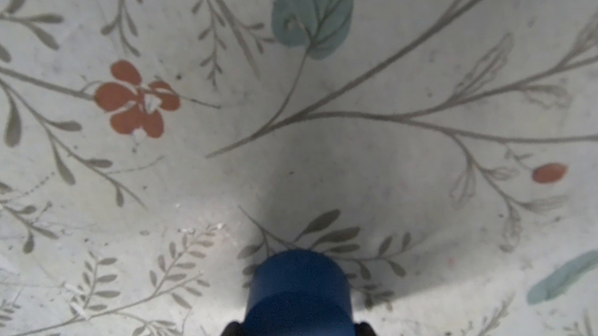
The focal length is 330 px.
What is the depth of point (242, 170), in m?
0.087
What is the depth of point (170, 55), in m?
0.076
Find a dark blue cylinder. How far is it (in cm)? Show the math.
Position in the image: (299, 319)
Endpoints: (245, 320), (351, 306)
Apparent span = sqrt((351 - 245)**2 + (320 - 306)**2) = 107 px
Real span ~ 2.7 cm
Distance from the camera = focal length * real span / apparent span = 330 * 2.7 / 107 = 8.3 cm
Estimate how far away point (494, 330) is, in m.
0.105
